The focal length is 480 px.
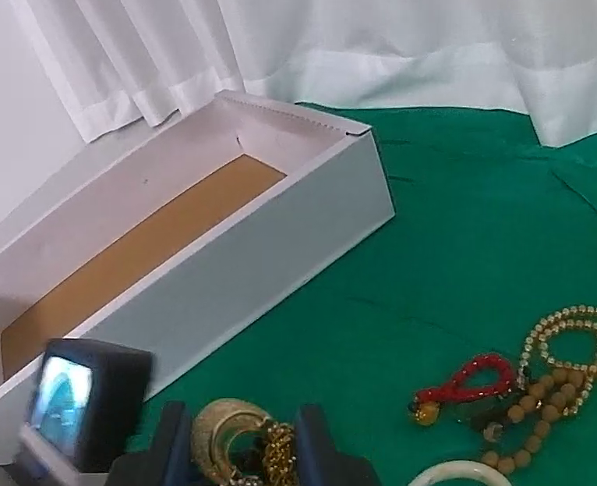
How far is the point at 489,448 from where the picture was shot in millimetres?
276

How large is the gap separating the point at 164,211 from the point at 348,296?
1.099ft

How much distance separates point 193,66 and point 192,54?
0.025 metres

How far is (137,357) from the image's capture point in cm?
20.9

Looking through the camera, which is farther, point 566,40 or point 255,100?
point 255,100

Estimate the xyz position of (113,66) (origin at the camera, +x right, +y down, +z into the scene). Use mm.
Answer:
(-410, -409, 985)

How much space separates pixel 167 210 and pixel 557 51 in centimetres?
53.3

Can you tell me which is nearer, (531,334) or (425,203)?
(531,334)

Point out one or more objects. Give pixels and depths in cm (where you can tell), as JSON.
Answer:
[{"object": "white box", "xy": [170, 279], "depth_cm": 37.2}, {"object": "gold chain necklace", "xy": [240, 443]}, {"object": "gold bead strand", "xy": [587, 342]}]

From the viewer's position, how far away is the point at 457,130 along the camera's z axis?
557mm

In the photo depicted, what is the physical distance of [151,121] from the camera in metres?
0.994

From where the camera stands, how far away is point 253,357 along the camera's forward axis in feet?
1.324

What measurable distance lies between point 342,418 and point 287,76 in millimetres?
547

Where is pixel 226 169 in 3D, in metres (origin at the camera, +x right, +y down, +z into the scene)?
(-0.102, -0.106, 0.678)

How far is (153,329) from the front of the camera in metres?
0.381

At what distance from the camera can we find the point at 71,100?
1030mm

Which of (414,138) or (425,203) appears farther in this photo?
(414,138)

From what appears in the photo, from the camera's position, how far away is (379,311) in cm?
39.8
